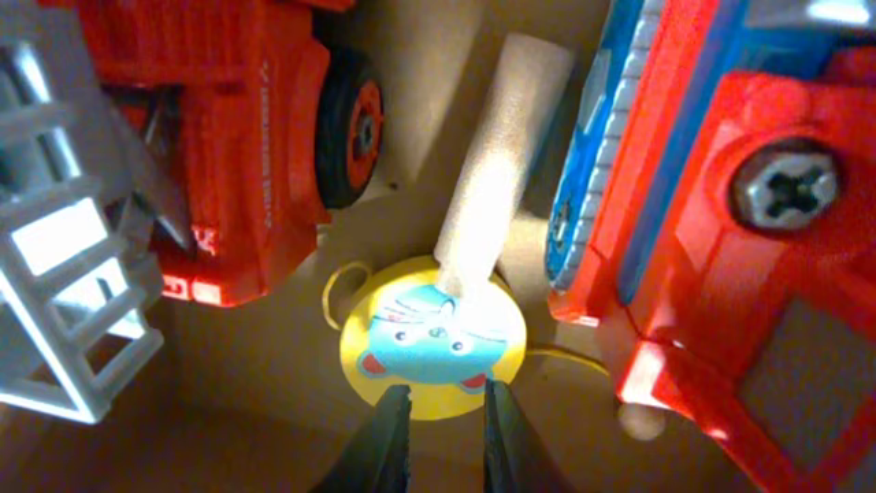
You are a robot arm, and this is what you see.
the yellow round toy at x=424, y=341 forward distance from tips along the approach axis: 23 mm.
